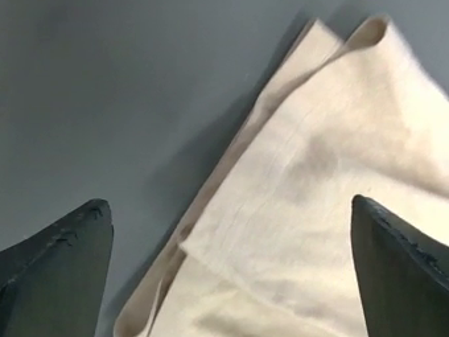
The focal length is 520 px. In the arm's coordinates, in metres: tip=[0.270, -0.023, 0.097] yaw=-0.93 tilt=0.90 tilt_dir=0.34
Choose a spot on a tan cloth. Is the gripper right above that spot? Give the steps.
Tan cloth: pixel (241, 336)
Spot straight below the gripper: (168, 184)
Error right in the image ≈ 0.031 m
Error up in the image ≈ -0.068 m
Image right, in the arm's axes = (cos(yaw), sin(yaw)) = (cos(-0.93), sin(-0.93)) = (0.598, -0.802)
Image up, in the arm's axes = (-sin(yaw), cos(yaw)) = (0.802, 0.598)
Move = error right × image right + error up × image up = 0.031 × (0.598, -0.802) + (-0.068) × (0.802, 0.598) = (-0.036, -0.066) m
Target = tip + move = (0.270, -0.023) + (-0.036, -0.066) = (0.234, -0.089) m
Length of the move = √((-0.036)² + (-0.066)²) = 0.075 m
Lined up (within 0.02 m)? 0.075 ≥ 0.02, so no
